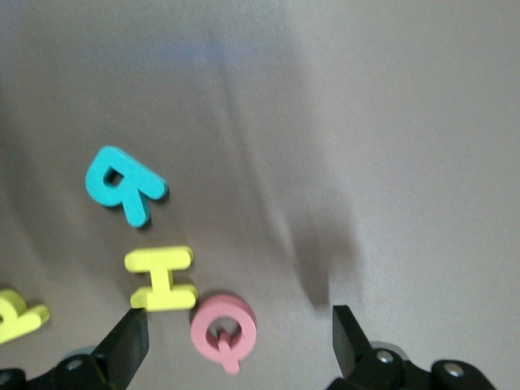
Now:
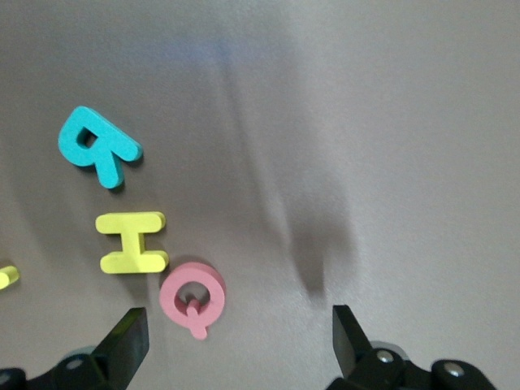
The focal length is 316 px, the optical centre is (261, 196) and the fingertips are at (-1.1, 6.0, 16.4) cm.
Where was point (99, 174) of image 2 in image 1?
[126, 212]
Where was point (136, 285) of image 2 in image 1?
[166, 323]
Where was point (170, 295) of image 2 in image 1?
[201, 330]
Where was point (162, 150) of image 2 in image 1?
[184, 184]
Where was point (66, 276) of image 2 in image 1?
[96, 315]
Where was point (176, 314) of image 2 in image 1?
[208, 350]
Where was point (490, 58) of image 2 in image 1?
out of view
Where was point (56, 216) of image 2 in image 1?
[85, 256]
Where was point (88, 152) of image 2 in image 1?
[115, 191]
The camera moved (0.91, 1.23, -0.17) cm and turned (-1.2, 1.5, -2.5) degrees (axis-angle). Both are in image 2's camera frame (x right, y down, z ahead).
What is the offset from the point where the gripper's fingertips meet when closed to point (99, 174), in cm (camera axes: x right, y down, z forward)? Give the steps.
In image 1: (126, 212)
Lens distortion: small
With the camera's turn undone = (126, 212) rotated by (1.2, -1.5, 2.5) degrees = (116, 199)
Disparity in y = 199 - 174 = 25 px
Pixels from centre = 199 - 196 = 3 px
Depth = (focal length * move down - pixels from centre * move ahead) / disparity = (316 * 1.23 - 3 * (-0.17)) / 25 = (388.68 - (-0.51)) / 25 = 389.19 / 25 = 15.6 cm
Right of the camera = (x - centre x) * depth / focal length = (99 - 261) * 15.6 / 316 = -8.0 cm
Down from the camera = (y - centre y) * depth / focal length = (174 - 196) * 15.6 / 316 = -1.1 cm
From the fingertips = (right, down, depth) - fingertips = (-8.0, -1.1, 15.6) - (-1.1, 6.0, 16.4) = (-6.9, -7.1, -0.8) cm
If I closed now, would that point be between the fingertips? no
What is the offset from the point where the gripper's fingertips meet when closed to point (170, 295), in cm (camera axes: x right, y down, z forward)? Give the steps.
In image 1: (201, 330)
Lens distortion: small
With the camera's turn undone = (201, 330) rotated by (1.2, -1.5, 2.5) degrees = (187, 320)
Disparity in y = 320 - 295 = 25 px
Pixels from centre = 320 - 196 = 124 px
Depth = (focal length * move down - pixels from centre * move ahead) / disparity = (316 * 1.23 - 124 * (-0.17)) / 25 = (388.68 - (-21.08)) / 25 = 409.76 / 25 = 16.4 cm
Right of the camera = (x - centre x) * depth / focal length = (170 - 261) * 16.4 / 316 = -4.7 cm
Down from the camera = (y - centre y) * depth / focal length = (295 - 196) * 16.4 / 316 = 5.1 cm
From the fingertips = (right, down, depth) - fingertips = (-4.7, 5.1, 16.4) - (-1.1, 6.0, 16.4) = (-3.6, -0.9, 0.0) cm
If I closed now, would that point be between the fingertips? maybe
